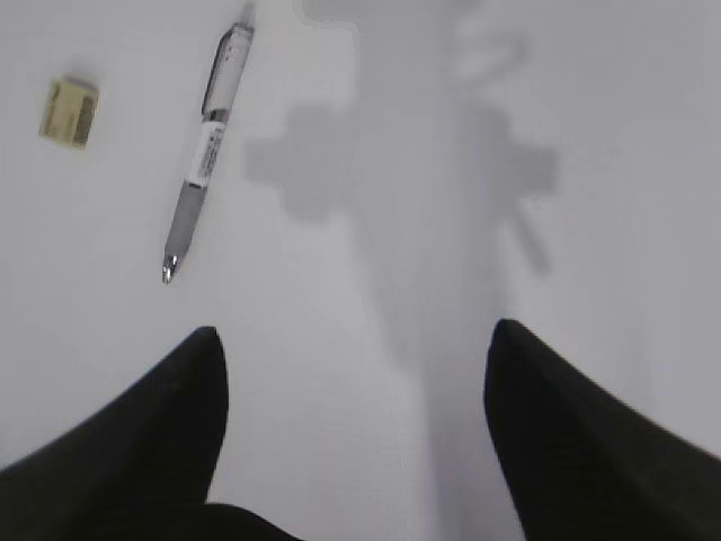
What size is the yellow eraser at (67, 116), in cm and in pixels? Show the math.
Physical size ≈ 3.2 cm
Edges: (61, 143), (77, 82)
Apparent size = √((77 - 61)² + (143 - 82)²) = 63 px
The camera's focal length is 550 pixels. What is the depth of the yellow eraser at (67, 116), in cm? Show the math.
Distance from the camera = focal length · physical size / apparent size = 550 · 3.2 / 63 = 27.9 cm
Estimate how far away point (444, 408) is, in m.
0.27
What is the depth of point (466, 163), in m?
0.26
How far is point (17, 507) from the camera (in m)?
0.06
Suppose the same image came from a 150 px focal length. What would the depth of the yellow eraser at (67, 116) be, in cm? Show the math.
Distance from the camera = focal length · physical size / apparent size = 150 · 3.2 / 63 = 7.6 cm
